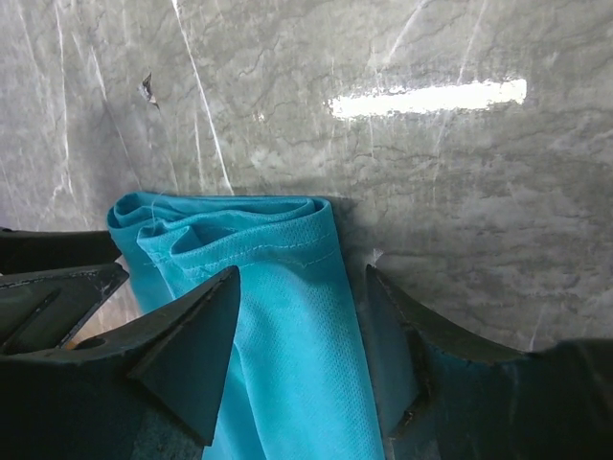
In this photo, of pixel [425, 241] and pixel [32, 288], the one closer to the camera is pixel [425, 241].
Measured in 3D, the distance from pixel [425, 241] to pixel [32, 288] is 21.4 centimeters.
The camera sees pixel [598, 266] at a depth of 10.0 centimeters.
Measured from the camera, pixel [269, 304] is 17.5 centimeters away.
The distance from pixel [269, 304] to pixel [442, 158] is 10.1 centimeters.
In camera coordinates, pixel [327, 350] has a depth of 16.2 centimeters.
Of pixel [442, 158] and pixel [328, 165], the more distant from the viewpoint is pixel [328, 165].
